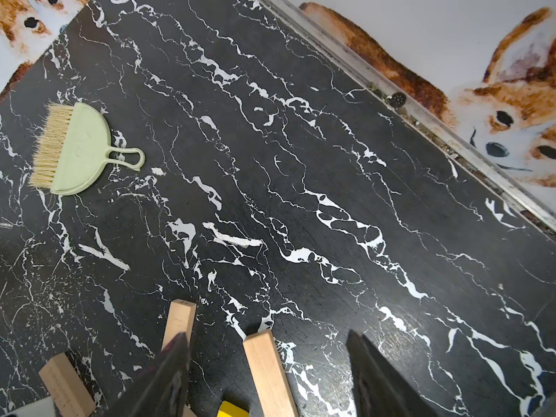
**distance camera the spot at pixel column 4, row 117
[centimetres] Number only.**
34.0

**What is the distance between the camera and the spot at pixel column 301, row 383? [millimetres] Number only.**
238

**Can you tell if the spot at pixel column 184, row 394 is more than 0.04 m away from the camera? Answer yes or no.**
yes

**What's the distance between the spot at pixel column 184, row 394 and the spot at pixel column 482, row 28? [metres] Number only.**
0.309

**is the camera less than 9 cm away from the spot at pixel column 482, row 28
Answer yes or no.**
no

